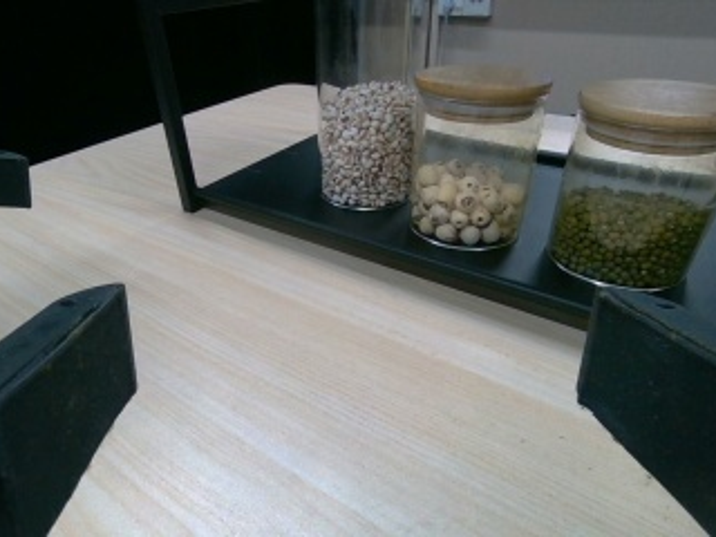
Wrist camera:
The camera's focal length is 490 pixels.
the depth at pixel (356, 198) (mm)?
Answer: 313 mm from the camera.
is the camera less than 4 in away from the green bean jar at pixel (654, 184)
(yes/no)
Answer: no
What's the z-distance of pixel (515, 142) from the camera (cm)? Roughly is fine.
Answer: I'd say 25 cm.
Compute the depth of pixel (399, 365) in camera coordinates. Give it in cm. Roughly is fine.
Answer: The depth is 20 cm.
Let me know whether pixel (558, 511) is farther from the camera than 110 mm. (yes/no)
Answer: yes
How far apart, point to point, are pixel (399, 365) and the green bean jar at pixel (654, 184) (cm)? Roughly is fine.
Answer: Around 13 cm, point to point.
